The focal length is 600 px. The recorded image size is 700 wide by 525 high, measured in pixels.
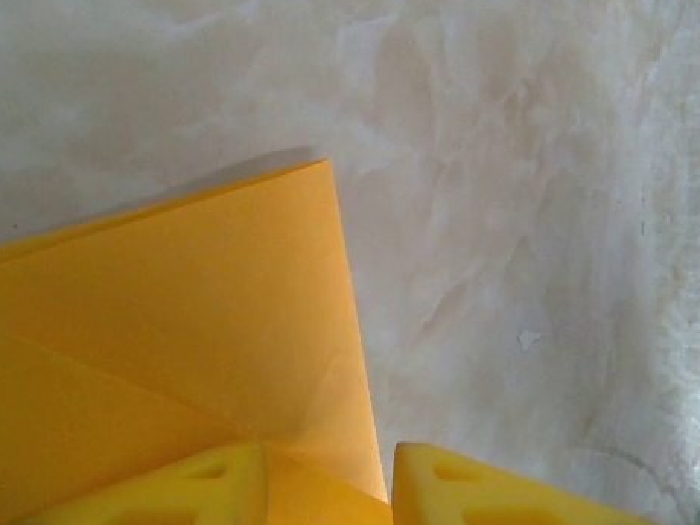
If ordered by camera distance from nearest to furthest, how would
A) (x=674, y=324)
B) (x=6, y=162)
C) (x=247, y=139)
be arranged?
1. (x=6, y=162)
2. (x=247, y=139)
3. (x=674, y=324)

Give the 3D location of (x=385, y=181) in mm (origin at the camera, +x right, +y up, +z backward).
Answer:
(7, 17, -125)

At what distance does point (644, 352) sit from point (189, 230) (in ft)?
0.806

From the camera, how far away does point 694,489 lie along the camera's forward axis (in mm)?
365

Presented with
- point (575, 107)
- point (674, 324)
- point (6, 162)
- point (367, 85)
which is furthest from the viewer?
point (674, 324)

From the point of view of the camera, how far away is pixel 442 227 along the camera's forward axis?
0.466ft

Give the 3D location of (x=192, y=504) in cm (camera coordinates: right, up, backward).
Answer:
(-1.9, -2.9, -7.0)

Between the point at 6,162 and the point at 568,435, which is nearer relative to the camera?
the point at 6,162

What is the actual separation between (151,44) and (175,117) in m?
0.011

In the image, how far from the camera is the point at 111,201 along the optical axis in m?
0.079

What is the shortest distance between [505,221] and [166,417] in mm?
112

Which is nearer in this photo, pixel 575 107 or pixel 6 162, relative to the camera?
pixel 6 162

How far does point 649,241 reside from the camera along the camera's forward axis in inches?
10.55

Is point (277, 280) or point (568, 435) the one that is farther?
point (568, 435)

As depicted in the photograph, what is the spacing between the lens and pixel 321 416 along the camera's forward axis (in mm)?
111

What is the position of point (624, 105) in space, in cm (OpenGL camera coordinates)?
(10.7, 6.1, -23.6)

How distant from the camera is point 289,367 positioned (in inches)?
4.08

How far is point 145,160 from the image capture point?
3.26 inches

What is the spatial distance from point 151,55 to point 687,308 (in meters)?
0.326

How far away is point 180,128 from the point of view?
0.285 ft

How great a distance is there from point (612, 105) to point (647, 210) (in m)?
0.063

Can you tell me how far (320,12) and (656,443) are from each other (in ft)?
0.906

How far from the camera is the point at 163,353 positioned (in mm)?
84
